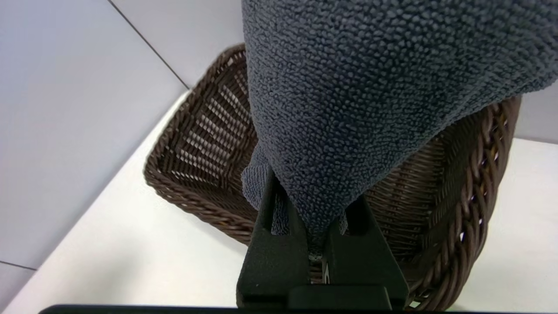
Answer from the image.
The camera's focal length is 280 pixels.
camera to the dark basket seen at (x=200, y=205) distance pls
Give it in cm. 23.5cm.
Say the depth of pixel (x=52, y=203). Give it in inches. 17.5in.
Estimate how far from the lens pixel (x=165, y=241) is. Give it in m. 0.366m.
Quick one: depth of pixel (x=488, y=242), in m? 0.222m.
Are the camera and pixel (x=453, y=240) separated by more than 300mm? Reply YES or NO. NO.
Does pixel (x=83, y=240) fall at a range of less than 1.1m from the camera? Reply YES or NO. YES.
